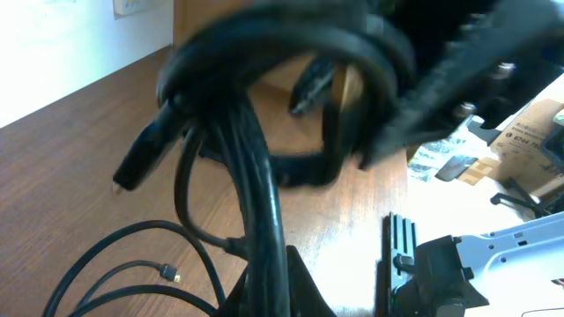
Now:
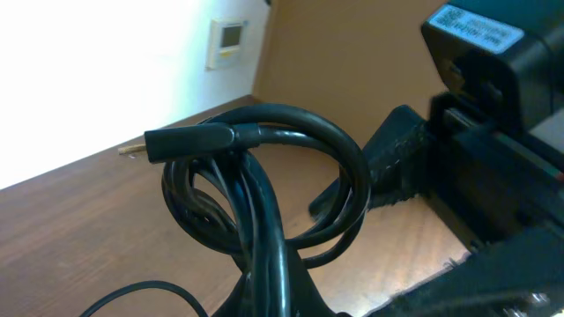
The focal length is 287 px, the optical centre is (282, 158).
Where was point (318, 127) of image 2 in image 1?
moved
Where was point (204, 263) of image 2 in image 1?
[162, 217]
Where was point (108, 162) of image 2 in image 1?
[21, 136]
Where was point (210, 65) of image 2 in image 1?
[119, 11]
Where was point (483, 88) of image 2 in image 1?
moved
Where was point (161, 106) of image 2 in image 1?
[71, 65]
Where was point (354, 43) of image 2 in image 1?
out of view
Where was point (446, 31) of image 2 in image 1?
moved
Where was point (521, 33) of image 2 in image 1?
moved
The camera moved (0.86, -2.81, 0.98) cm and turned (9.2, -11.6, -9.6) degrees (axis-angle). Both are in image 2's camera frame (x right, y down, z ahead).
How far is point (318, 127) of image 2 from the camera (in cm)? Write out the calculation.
Same point in image 1: it moved, so can't triangulate
Depth ≈ 9.5 cm
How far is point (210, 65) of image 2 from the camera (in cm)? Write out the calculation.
Same point in image 1: (119, 11)
Lens distortion: small
Corrected for the turn = (119, 11) rotated by (-9.2, 11.6, 9.6) degrees = (215, 57)
Parallax in y = 57 - 65 = -8 px, too small to triangulate
Depth ≈ 75.0 cm
